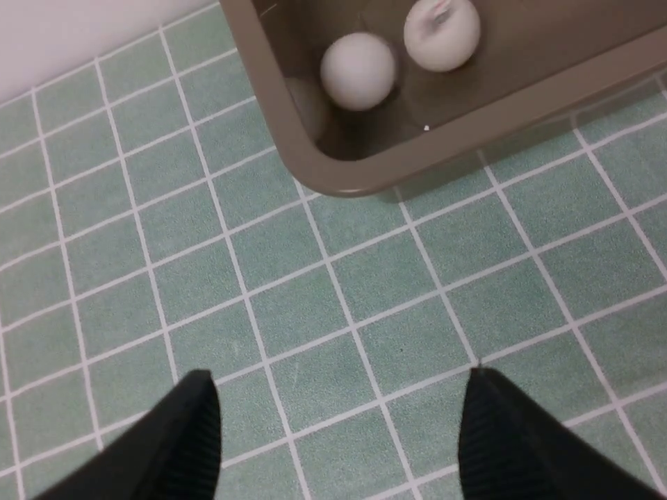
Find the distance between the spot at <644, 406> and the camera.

approximately 271 mm

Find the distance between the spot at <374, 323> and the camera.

approximately 309 mm

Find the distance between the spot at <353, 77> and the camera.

approximately 328 mm

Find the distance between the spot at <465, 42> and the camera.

approximately 328 mm

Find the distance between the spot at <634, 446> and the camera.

approximately 266 mm

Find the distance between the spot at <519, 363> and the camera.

approximately 288 mm

